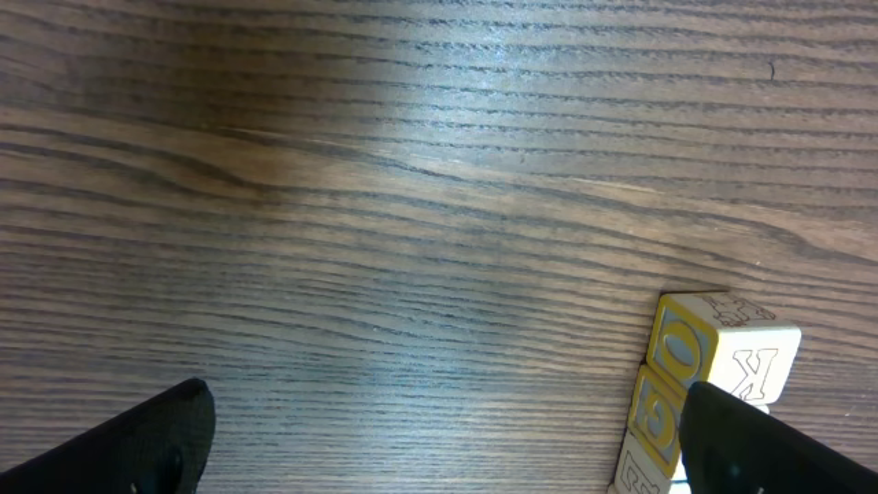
How far the fingers are from the block located at [723, 343]? Give it in cm. Digits only.
9.6
